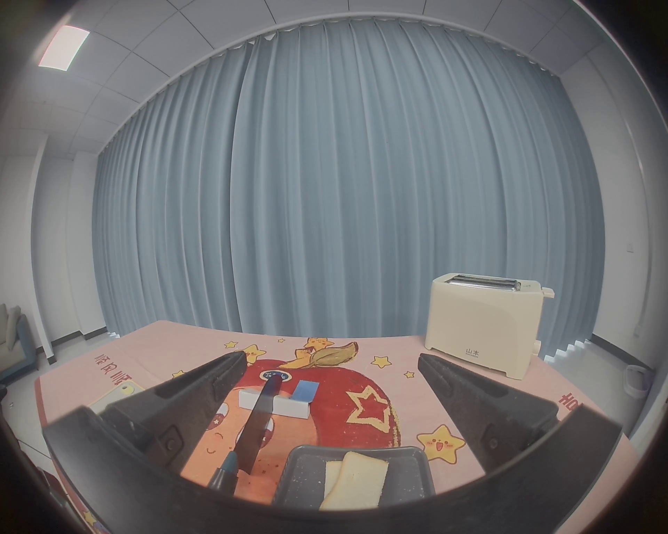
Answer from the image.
**Question:** From where this photo was taken, how far away is the surface at (x=182, y=318)? Use a full sentence.
**Answer:** Seen from the camera, the surface at (x=182, y=318) lies at a depth of 116.0 centimetres.

**Question:** Give the 3D distance separating the surface at (x=248, y=116) and the surface at (x=431, y=416). Use a full sentence.
**Answer:** The 3D distance between the surface at (x=248, y=116) and the surface at (x=431, y=416) comes to 148.4 centimetres.

**Question:** In three-dimensional space, how far apart are the surface at (x=483, y=282) and the surface at (x=412, y=313)? Use a full sentence.
**Answer:** The distance from the surface at (x=483, y=282) to the surface at (x=412, y=313) is 65.7 centimetres.

**Question:** Tell me the distance from the viewpoint to the surface at (x=412, y=313). Use a full sentence.
**Answer:** From where the picture was taken, the surface at (x=412, y=313) is about 90.9 centimetres away.

**Question:** Next: depth of the surface at (x=233, y=336) minus depth of the surface at (x=312, y=421). Use a full sentence.
**Answer:** Along the optical axis, the surface at (x=233, y=336) is offset behind the surface at (x=312, y=421) by 26.2 centimetres.

